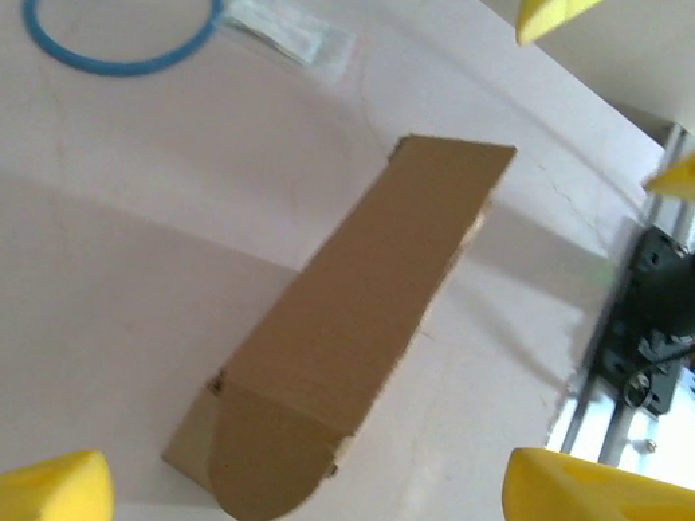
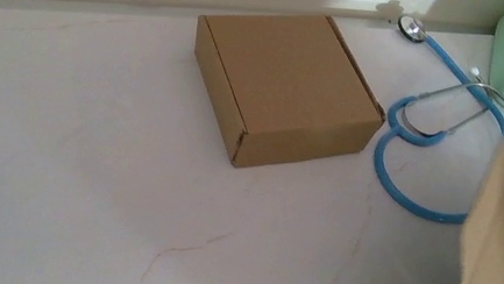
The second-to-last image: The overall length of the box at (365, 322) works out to 172 millimeters.
